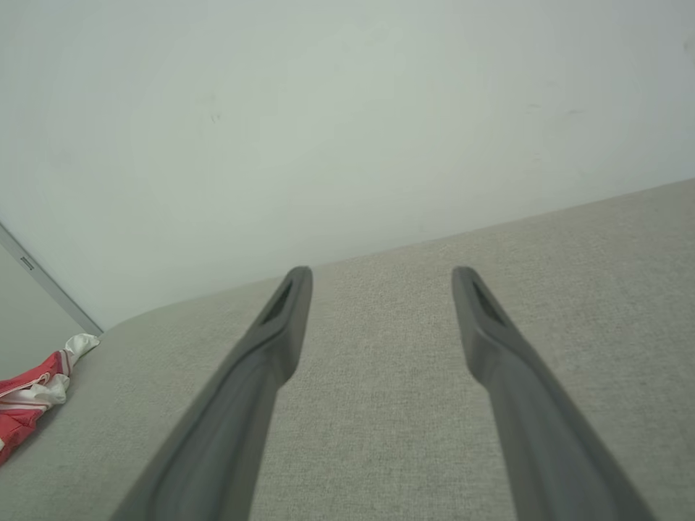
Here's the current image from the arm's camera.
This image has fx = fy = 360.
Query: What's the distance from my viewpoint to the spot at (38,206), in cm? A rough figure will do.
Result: Roughly 84 centimetres.
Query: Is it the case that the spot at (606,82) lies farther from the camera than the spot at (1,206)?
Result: no
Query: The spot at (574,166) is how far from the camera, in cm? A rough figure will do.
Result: It's about 51 centimetres away.
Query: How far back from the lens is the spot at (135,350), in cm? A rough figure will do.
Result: It's 54 centimetres away.
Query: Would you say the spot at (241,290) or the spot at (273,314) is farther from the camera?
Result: My answer is the spot at (241,290).
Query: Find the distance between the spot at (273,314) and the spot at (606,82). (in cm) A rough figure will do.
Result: roughly 58 centimetres
